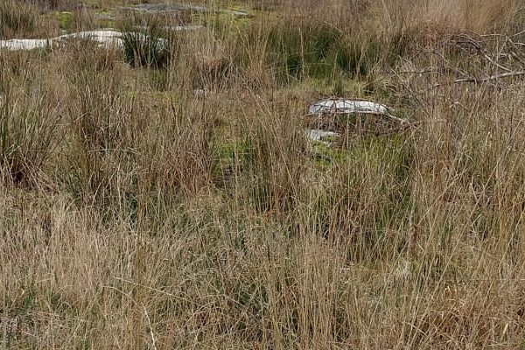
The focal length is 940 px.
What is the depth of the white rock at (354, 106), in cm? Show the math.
Edge pixels: (307, 107), (390, 107)
Actual span ≈ 31.2 cm
Span in the image = 390 - 307 = 83 px
Depth = focal length × actual span / span in the image = 940 × 31.2 / 83 = 353.3 cm
